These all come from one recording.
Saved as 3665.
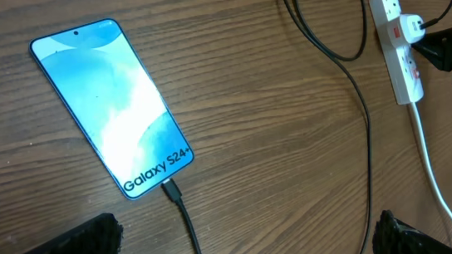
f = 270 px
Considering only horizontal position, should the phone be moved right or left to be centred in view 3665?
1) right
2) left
1
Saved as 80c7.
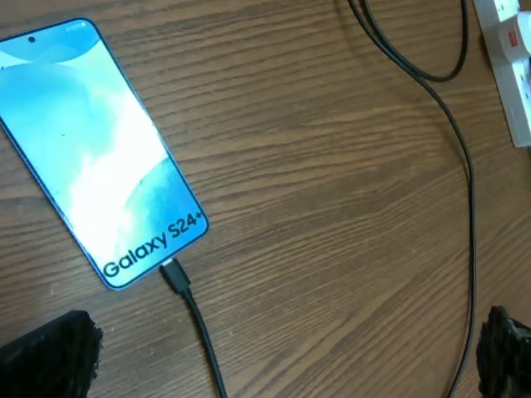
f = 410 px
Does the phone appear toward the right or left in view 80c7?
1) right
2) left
2
